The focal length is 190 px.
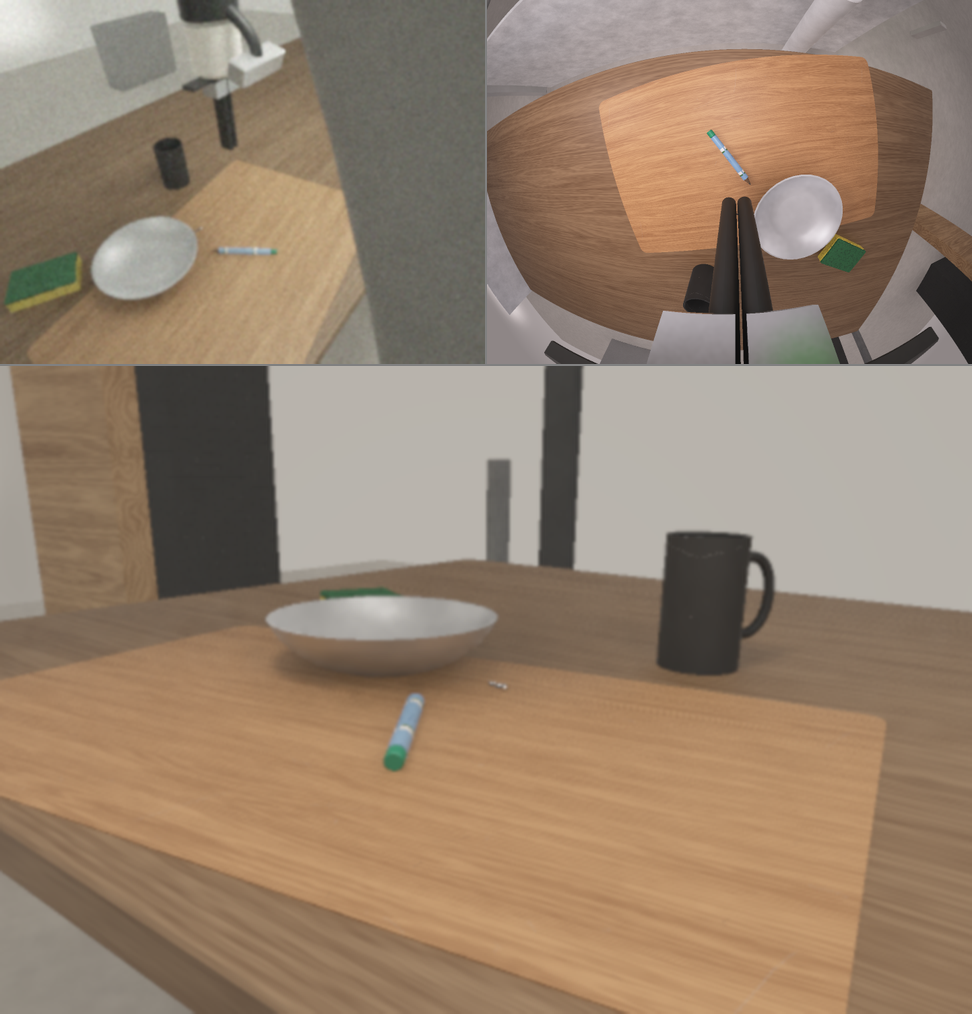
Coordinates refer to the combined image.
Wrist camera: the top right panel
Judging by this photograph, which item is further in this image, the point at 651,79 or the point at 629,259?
the point at 629,259

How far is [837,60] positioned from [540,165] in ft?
2.661

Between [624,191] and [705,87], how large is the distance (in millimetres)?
280

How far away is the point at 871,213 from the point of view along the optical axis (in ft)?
1.279

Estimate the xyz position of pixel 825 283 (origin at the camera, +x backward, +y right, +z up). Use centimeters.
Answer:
(-45.7, 27.5, -29.0)

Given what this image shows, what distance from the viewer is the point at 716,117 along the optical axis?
1.126 ft

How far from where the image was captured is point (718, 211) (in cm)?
39.8

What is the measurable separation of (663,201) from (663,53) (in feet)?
2.931

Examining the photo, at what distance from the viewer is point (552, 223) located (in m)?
0.443

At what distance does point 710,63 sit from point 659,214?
329 mm

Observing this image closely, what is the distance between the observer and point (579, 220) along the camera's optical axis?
1.403ft

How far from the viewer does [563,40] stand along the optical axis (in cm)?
43.5

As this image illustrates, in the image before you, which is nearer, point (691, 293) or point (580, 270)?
point (691, 293)

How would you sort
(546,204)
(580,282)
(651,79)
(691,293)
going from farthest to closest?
(580,282) → (546,204) → (691,293) → (651,79)

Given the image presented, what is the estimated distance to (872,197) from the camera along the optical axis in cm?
37.7

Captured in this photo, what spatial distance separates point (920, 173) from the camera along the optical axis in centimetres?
35.3

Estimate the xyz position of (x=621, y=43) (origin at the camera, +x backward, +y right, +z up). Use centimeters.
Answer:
(-65.6, -50.8, 65.4)
